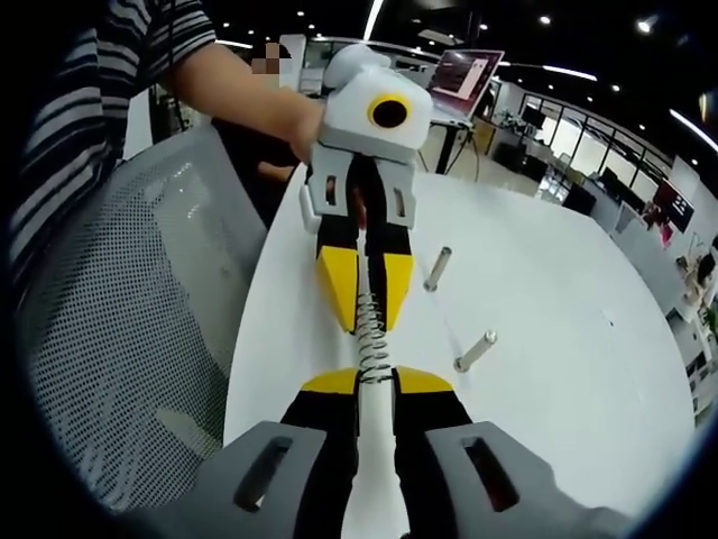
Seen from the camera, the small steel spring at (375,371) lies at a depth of 0.12 m.
